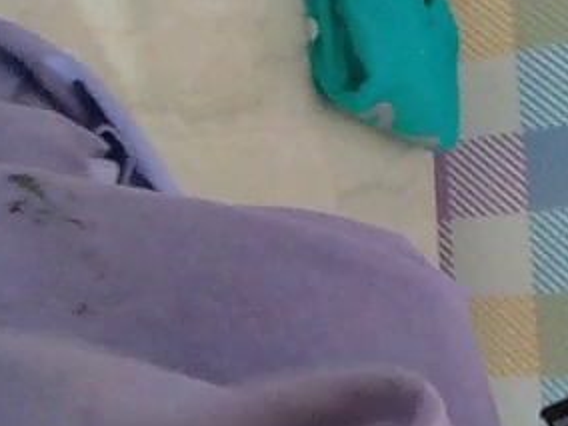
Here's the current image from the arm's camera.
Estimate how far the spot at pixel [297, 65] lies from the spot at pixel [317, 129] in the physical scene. 5.1 centimetres
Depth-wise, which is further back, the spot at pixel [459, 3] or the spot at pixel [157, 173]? the spot at pixel [459, 3]
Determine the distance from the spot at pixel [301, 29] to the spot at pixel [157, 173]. 25.0 centimetres
